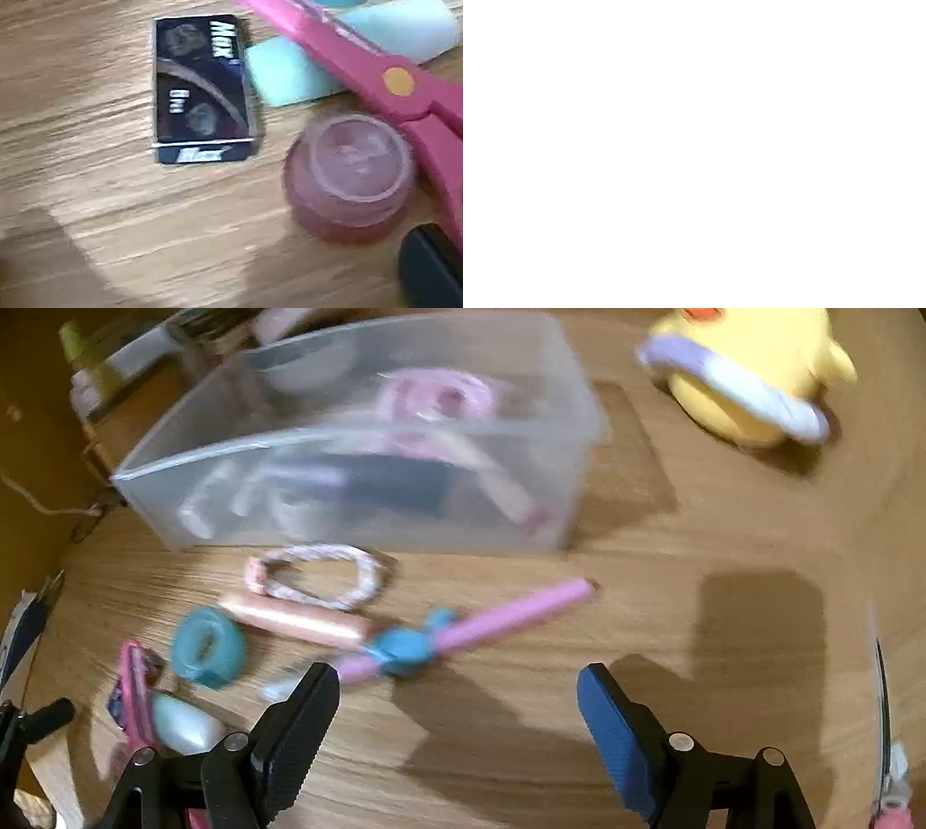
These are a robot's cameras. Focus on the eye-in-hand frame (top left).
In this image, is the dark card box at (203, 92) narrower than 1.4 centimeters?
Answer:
no
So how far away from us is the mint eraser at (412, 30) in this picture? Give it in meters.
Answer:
roughly 0.146 meters
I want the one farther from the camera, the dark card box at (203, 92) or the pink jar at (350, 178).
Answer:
the dark card box
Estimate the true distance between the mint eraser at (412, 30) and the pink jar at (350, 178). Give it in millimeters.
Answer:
roughly 60 millimeters
